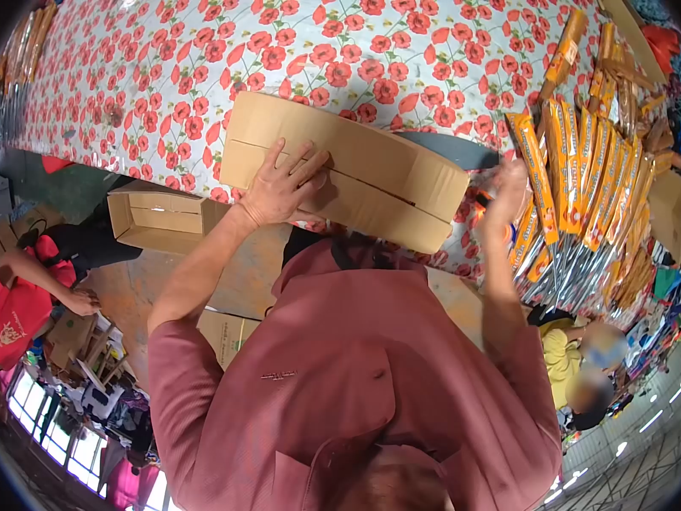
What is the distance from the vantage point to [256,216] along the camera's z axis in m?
0.411

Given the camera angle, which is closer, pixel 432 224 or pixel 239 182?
pixel 239 182

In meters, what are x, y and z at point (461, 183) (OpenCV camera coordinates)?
(0.213, -0.125, 0.413)

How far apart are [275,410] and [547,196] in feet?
2.117

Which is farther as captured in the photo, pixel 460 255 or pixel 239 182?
pixel 460 255

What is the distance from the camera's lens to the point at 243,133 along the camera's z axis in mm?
359

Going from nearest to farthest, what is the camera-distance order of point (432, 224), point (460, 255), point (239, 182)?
point (239, 182) < point (432, 224) < point (460, 255)

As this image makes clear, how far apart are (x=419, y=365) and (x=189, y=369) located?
0.782ft

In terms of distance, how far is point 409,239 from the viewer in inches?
18.25

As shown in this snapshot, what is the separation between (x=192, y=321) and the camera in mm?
304

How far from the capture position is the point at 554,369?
30.14 inches

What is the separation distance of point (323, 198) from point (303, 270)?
14.1 centimetres

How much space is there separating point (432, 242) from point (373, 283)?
19.6 centimetres

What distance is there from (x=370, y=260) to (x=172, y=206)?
2.403ft

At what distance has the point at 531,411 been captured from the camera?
0.168 metres

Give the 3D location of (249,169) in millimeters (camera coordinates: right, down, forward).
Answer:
(-149, -139, 391)

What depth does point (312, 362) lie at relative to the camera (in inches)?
9.67

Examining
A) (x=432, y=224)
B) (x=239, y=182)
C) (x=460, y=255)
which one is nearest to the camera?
(x=239, y=182)

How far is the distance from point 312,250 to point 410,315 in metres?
0.295

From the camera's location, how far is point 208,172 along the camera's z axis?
1.649ft

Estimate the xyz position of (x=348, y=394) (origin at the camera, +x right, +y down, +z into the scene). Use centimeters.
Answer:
(0.6, 12.2, 20.8)

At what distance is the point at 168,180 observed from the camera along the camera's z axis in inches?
19.76
